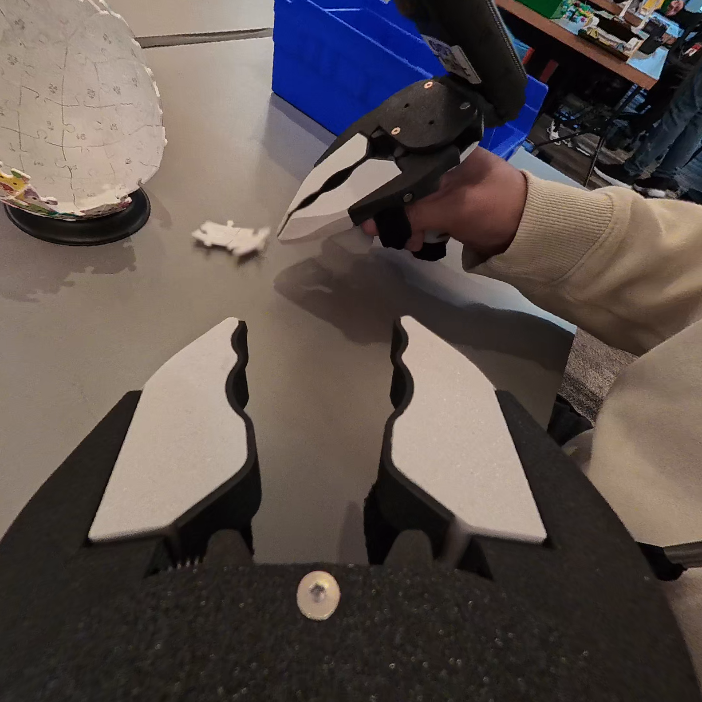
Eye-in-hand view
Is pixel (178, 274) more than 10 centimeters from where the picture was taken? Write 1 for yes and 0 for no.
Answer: 1
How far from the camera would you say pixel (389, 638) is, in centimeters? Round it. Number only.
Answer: 5
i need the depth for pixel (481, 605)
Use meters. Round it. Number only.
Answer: 0.05
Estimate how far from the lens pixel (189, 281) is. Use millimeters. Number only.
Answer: 247
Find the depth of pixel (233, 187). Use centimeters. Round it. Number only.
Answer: 32
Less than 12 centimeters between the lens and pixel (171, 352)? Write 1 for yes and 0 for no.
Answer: 0
